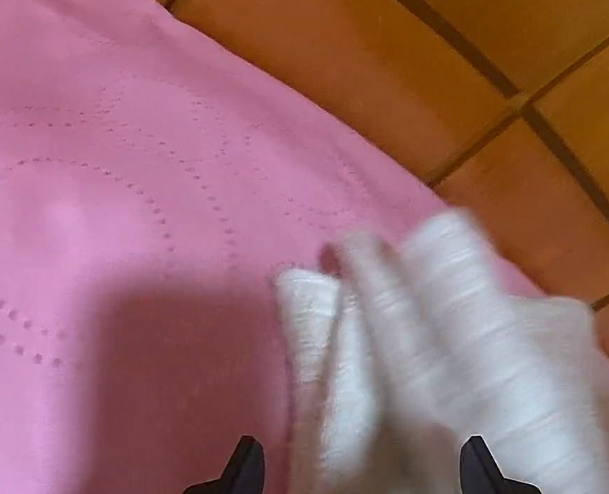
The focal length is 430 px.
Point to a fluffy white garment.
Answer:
[400,432]

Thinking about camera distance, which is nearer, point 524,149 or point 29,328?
point 29,328

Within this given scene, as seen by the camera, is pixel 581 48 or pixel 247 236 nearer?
pixel 247 236

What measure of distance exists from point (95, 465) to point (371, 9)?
1.459 ft

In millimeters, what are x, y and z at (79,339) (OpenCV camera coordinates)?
(-93, 33, 158)

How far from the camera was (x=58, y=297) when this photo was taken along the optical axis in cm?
16.3

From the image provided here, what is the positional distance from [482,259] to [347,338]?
0.248ft

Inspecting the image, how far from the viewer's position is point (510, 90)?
424 millimetres

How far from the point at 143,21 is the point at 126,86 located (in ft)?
0.451

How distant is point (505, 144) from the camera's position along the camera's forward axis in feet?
1.533

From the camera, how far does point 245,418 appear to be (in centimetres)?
18.0

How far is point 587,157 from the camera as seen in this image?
1.467 feet

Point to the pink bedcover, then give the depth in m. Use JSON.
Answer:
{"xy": [12, 221], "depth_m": 0.169}

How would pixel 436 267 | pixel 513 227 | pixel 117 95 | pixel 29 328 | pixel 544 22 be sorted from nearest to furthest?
pixel 29 328
pixel 436 267
pixel 117 95
pixel 544 22
pixel 513 227

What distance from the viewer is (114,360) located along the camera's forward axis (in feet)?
0.531

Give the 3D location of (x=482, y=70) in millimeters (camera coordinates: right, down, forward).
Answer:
(182, -201, 418)

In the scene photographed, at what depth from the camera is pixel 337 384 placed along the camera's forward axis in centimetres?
18.5

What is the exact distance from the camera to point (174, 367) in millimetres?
177

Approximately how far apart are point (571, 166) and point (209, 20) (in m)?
0.454
